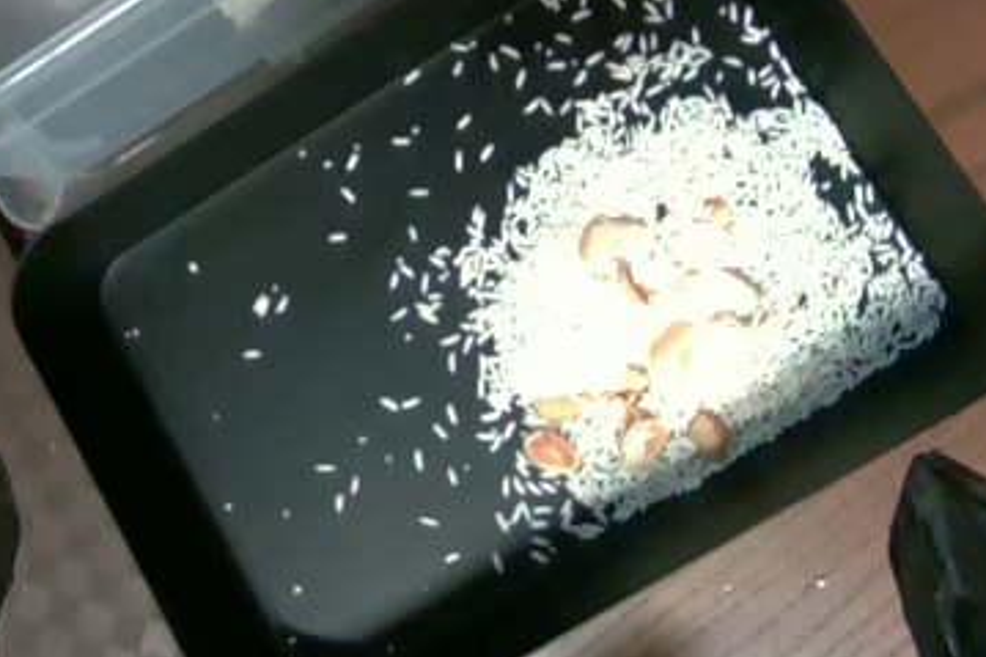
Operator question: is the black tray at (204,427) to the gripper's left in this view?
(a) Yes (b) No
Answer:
a
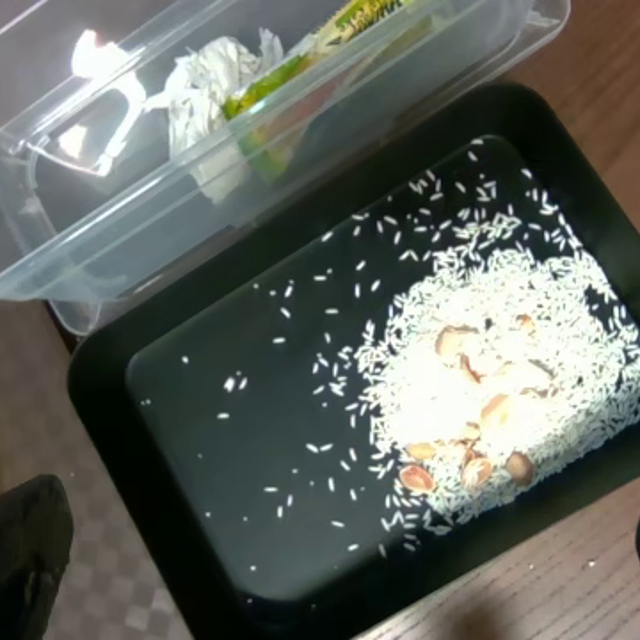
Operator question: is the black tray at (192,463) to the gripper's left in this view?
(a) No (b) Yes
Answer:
b
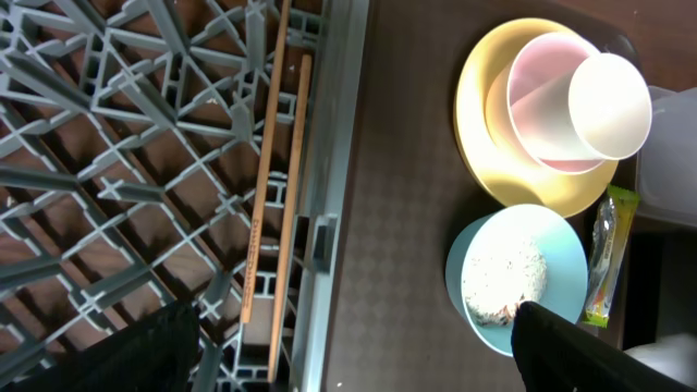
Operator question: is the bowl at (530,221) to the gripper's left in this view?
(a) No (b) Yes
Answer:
a
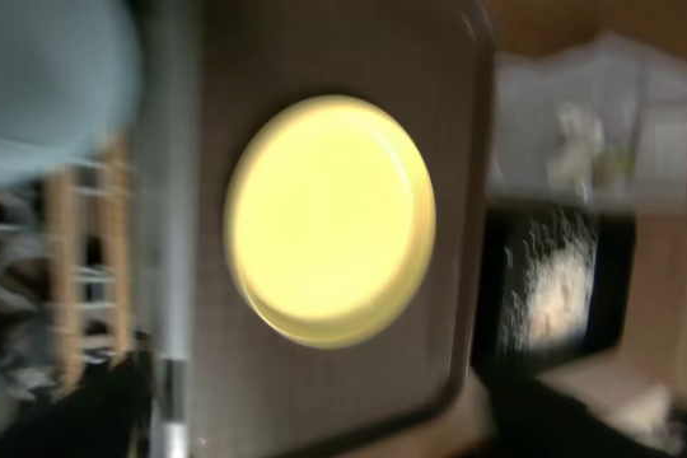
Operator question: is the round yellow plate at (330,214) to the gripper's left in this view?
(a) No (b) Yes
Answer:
a
